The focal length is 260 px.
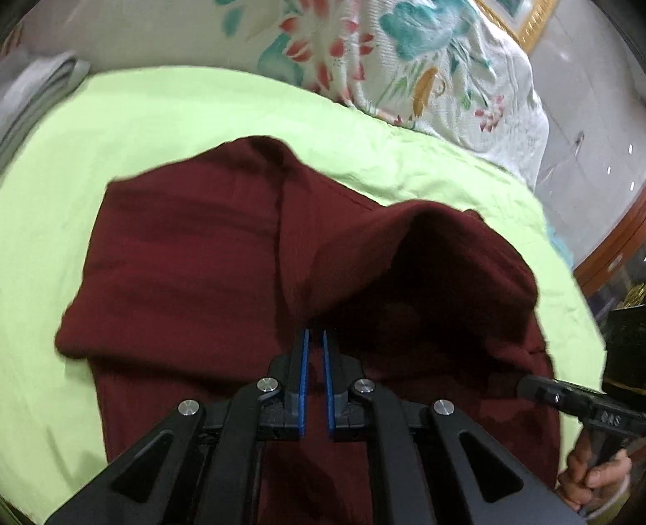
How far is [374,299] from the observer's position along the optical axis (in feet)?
0.50

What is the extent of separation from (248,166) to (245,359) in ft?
0.56

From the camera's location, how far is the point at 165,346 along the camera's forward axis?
10.7 cm

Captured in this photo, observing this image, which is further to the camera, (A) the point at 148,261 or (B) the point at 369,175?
(B) the point at 369,175

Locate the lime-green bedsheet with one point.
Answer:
[194, 112]

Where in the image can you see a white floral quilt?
[423, 50]

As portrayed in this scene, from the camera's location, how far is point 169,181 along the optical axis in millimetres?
173

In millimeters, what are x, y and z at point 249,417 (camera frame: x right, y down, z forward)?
(-20, 43, 60)

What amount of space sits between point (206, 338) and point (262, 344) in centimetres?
3.2

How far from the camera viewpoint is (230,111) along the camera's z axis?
26.7 cm

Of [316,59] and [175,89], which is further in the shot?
[316,59]

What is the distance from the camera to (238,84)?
0.987ft

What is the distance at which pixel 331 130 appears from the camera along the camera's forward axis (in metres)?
0.34

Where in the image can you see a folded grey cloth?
(36, 89)

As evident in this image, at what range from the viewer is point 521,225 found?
482mm

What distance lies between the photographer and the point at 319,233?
0.20 meters

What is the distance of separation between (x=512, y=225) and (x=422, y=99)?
1.073 feet

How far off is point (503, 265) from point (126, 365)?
20.6cm

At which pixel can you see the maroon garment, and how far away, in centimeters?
(185, 255), 14.7 centimeters

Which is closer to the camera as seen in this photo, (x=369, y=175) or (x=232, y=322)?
(x=232, y=322)

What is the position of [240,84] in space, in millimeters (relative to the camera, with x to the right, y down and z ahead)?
(-118, -265, 302)
